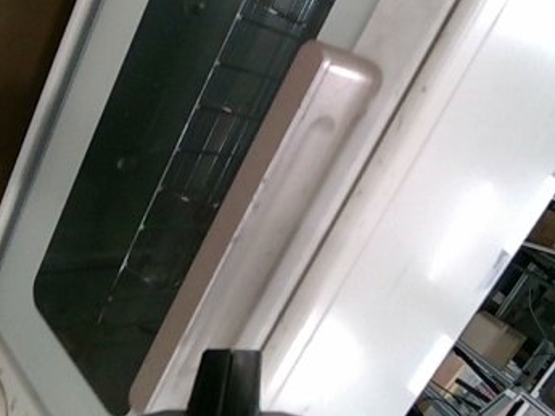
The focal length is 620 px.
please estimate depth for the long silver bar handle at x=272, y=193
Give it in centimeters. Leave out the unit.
18.3
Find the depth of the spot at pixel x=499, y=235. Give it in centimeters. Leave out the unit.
30.9
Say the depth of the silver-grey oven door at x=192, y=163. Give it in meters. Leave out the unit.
0.309
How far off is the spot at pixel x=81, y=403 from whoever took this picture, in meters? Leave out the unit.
0.276
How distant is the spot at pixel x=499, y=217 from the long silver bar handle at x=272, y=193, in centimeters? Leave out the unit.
15.0
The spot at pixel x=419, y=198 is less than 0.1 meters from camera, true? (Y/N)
N
